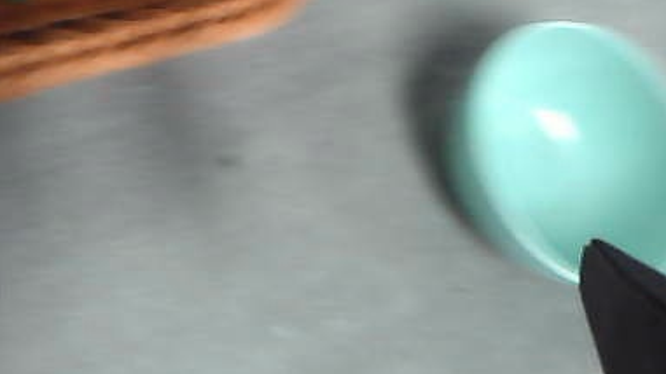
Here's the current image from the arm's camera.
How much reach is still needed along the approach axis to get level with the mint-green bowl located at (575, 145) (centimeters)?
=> Around 26.1 cm.
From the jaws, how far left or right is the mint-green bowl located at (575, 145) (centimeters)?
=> Right: 14.3 cm.
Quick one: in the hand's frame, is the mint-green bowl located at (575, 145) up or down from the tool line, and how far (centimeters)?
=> Down: 10.4 cm.
